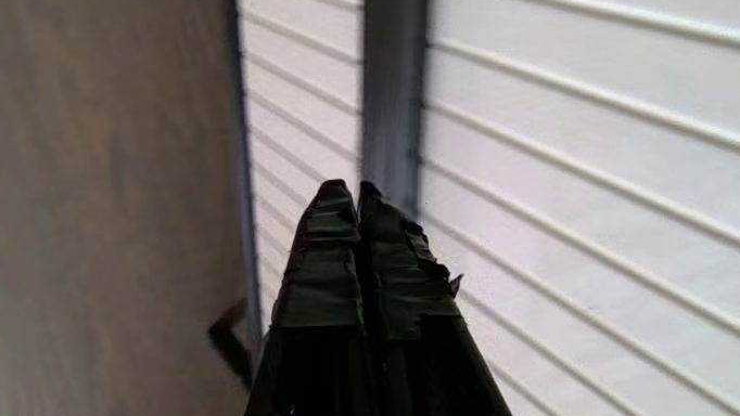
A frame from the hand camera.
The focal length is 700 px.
### Point <240, 324> is further than point <148, 173> by how much?
Options: 63 mm | 27 mm | 41 mm | 97 mm
97 mm

### Point <225, 296> is further than the handle strip at <394, 20> by how much?
Options: 158 mm | 340 mm
340 mm

### what is distance of point <640, 66> to the camera
Options: 621 mm | 175 mm | 93 mm | 330 mm
175 mm

### What distance is point <224, 197> from the camera at?
Options: 534 mm | 897 mm
534 mm

### At what distance from the camera does point <493, 90> appear?
Options: 215 mm | 440 mm
215 mm

